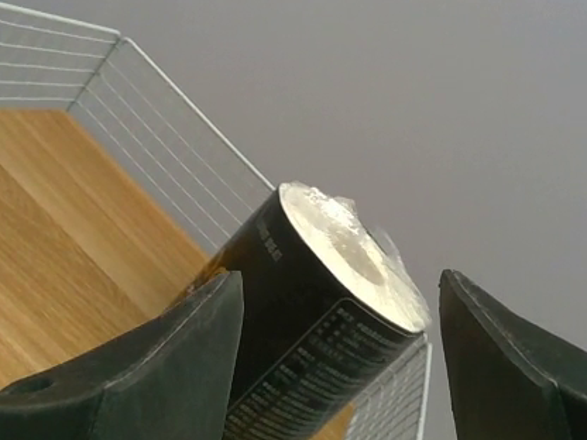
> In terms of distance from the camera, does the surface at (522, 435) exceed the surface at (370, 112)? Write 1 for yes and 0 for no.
0
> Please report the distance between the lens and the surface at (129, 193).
0.38 metres.
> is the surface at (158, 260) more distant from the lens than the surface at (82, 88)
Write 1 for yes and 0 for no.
0
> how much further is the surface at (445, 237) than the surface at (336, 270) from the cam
0.19 metres.
